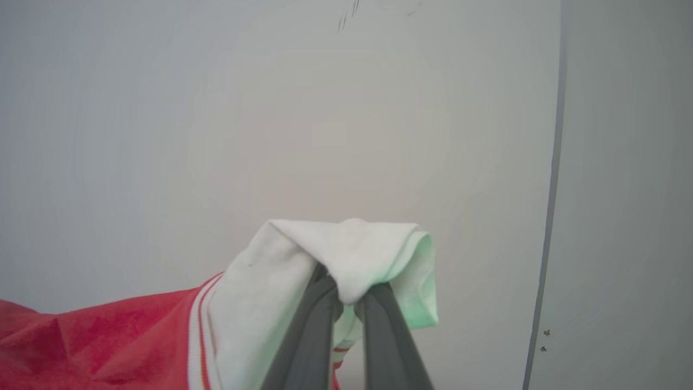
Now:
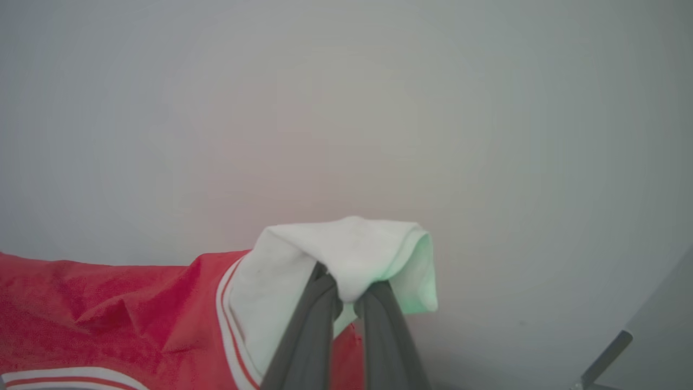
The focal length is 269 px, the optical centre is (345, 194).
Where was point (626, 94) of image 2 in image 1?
[465, 291]
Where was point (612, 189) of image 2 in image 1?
[476, 332]
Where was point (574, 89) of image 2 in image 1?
[441, 289]
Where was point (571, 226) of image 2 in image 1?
[464, 352]
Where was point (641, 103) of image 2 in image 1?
[473, 294]
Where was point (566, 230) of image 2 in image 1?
[462, 354]
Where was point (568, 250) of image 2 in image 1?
[467, 366]
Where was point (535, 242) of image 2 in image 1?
[449, 362]
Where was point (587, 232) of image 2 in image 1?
[473, 355]
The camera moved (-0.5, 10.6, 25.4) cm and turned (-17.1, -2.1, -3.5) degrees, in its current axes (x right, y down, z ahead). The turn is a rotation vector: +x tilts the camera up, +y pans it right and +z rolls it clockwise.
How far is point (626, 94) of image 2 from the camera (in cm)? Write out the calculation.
In image 1: (465, 291)
Lens distortion: too large to triangulate
Depth ≈ 18.2 cm
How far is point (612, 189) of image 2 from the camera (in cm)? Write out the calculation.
In image 1: (476, 332)
Lens distortion: too large to triangulate
Depth ≈ 21.8 cm
